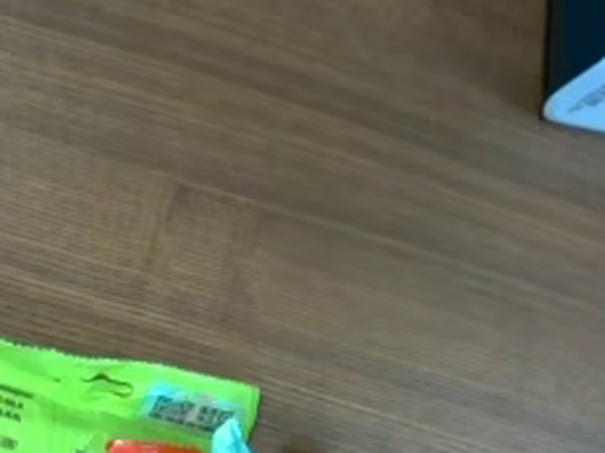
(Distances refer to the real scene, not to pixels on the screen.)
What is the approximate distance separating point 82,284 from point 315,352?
0.321ft

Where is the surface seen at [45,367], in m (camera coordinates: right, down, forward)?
(-0.086, 0.047, 0.276)

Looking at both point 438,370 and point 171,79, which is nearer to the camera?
point 171,79

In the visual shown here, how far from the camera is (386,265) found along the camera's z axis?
36.7 centimetres

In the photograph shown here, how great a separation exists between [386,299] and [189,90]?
0.382 ft

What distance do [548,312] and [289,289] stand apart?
0.12 metres

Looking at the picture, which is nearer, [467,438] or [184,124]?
[184,124]

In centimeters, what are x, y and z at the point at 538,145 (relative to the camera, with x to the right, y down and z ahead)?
(9.9, -3.4, 41.2)

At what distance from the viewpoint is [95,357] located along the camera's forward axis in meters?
0.30

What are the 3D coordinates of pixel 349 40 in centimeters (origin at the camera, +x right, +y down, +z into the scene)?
(1.7, -7.7, 37.9)

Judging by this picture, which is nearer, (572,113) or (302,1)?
(302,1)

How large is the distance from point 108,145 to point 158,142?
20mm

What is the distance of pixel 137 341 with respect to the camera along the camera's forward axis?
1.028ft

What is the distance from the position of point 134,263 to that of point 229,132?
0.07 meters

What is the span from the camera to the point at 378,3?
1.277ft

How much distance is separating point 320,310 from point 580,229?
0.433 ft

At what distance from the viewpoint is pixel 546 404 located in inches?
15.31

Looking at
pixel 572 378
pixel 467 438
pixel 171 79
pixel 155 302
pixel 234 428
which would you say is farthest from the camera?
pixel 572 378

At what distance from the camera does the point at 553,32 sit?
0.42 meters

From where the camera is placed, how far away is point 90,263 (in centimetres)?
31.1

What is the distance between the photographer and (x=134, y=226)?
0.32 meters

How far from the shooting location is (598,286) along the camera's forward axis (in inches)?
16.22

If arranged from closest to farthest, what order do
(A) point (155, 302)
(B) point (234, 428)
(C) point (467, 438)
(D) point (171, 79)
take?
1. (B) point (234, 428)
2. (A) point (155, 302)
3. (D) point (171, 79)
4. (C) point (467, 438)
